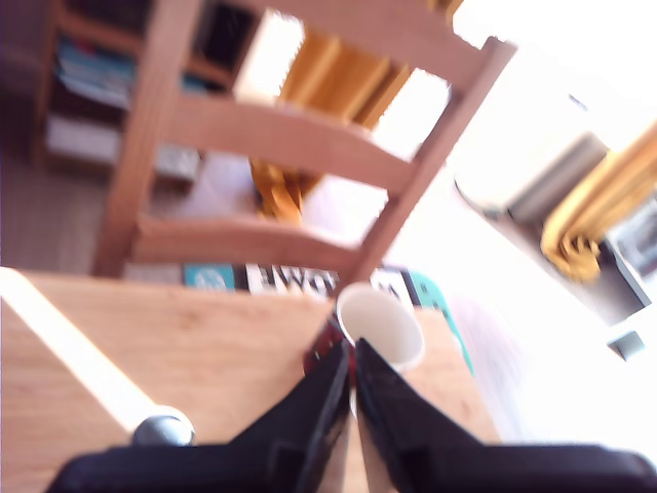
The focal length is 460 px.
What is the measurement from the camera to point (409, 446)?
7.6 cm

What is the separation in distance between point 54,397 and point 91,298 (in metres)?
0.080

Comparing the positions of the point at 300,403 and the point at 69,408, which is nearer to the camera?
the point at 300,403

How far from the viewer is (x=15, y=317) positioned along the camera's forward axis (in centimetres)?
32.3

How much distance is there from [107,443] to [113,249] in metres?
0.226

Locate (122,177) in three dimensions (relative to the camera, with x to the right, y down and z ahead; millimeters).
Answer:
(-187, -61, 418)

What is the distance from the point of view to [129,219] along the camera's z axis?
457 mm

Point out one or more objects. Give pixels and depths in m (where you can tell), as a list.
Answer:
- grey coffee capsule (163, 427): 0.282 m
- red coffee cup (383, 327): 0.417 m
- table (205, 348)

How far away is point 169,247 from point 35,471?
0.873 feet

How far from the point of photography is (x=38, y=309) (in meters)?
0.334

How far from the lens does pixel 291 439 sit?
8.0cm

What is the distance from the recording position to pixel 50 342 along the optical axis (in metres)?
0.324

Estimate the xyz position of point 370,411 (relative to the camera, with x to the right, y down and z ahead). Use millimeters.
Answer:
(8, 35, 97)

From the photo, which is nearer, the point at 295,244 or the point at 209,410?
the point at 209,410

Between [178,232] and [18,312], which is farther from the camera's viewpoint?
[178,232]

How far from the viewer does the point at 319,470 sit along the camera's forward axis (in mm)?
86

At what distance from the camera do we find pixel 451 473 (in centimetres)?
5.3

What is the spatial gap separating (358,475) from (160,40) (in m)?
0.373
